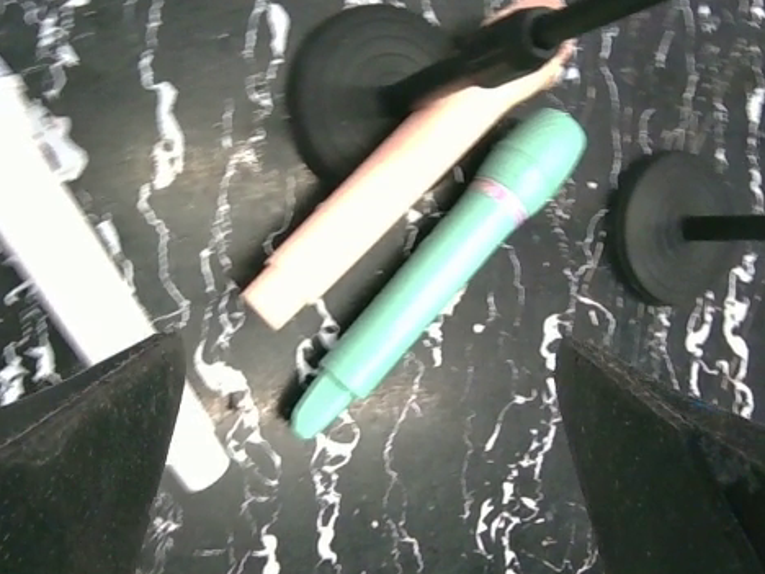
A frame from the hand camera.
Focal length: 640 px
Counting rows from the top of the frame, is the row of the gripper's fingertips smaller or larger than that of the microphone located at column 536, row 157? larger
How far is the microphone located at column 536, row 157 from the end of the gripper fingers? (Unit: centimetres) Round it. 24
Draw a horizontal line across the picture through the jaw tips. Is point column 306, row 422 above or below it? below
